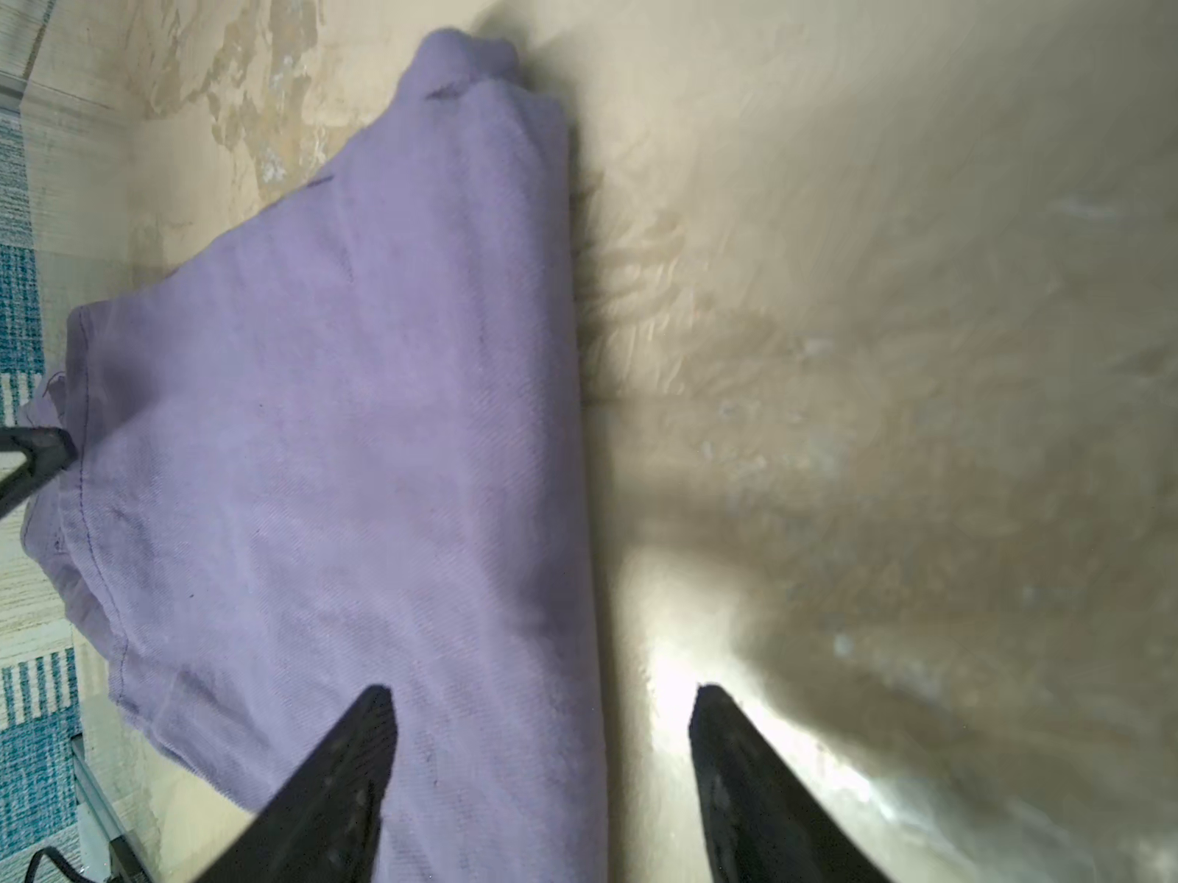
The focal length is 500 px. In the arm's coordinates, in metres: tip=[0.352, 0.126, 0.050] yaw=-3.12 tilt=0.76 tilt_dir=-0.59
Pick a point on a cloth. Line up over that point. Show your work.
Cloth: at (308, 528)
Where the gripper would land: (633, 650)
Gap right in the image ≈ -0.112 m
Gap up in the image ≈ 0.016 m
Image right, in the arm's axes = (cos(yaw), sin(yaw)) = (cos(-3.12), sin(-3.12)) = (-1.000, -0.022)
Image up, in the arm's axes = (-sin(yaw), cos(yaw)) = (0.022, -1.000)
Move = gap right × image right + gap up × image up = -0.112 × (-1.000, -0.022) + 0.016 × (0.022, -1.000) = (0.112, -0.014) m
Target = tip + move = (0.352, 0.126) + (0.112, -0.014) = (0.464, 0.112) m
Length of the move = √(0.112² + (-0.014)²) = 0.113 m
Lined up to begin with (within 0.02 m)? 0.113 ≥ 0.02, so no
